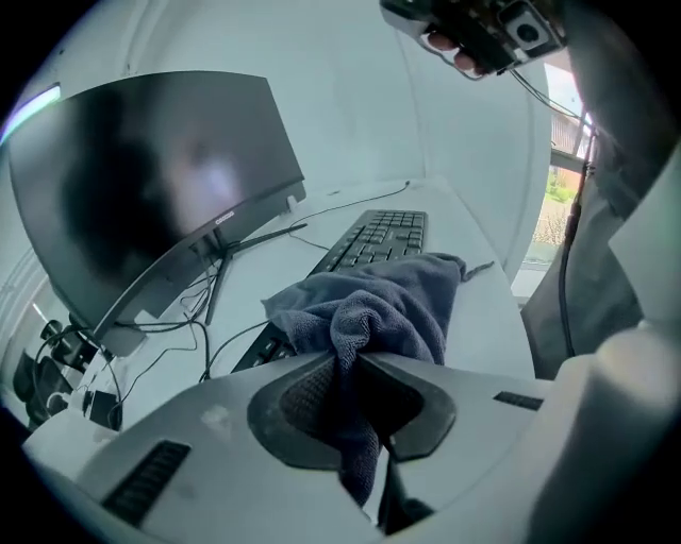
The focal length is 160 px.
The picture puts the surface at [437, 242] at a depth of 0.241 m.
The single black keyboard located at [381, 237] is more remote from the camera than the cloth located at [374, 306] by 0.145 m.
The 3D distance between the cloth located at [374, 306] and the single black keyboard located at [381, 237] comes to 0.169 m.
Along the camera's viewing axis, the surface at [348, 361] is 0.094 m out.
